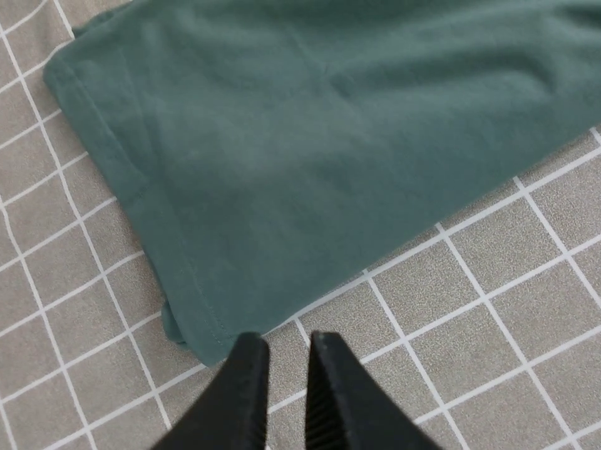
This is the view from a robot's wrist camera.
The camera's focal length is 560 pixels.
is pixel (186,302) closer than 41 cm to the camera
Yes.
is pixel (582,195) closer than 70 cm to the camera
Yes.
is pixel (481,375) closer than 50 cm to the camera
Yes.
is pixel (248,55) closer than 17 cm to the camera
No.
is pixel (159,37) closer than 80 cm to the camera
Yes.
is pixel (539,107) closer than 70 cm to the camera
Yes.
